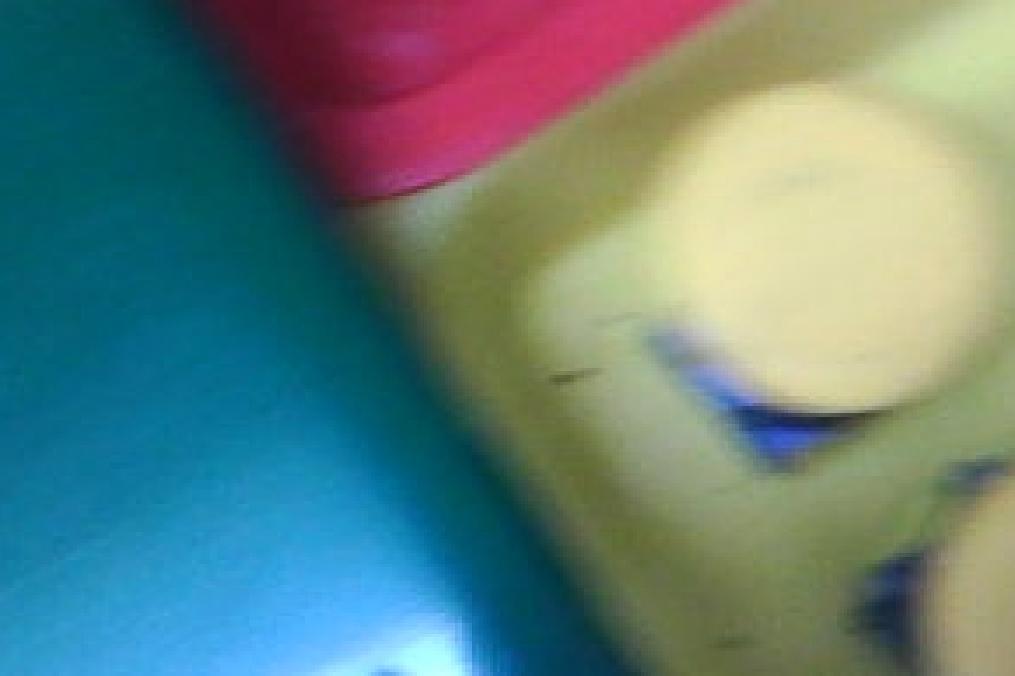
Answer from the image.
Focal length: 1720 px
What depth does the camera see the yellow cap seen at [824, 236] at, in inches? 7.6 inches from the camera.
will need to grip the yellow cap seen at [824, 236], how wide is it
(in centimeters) I'd estimate 3.8 centimeters.
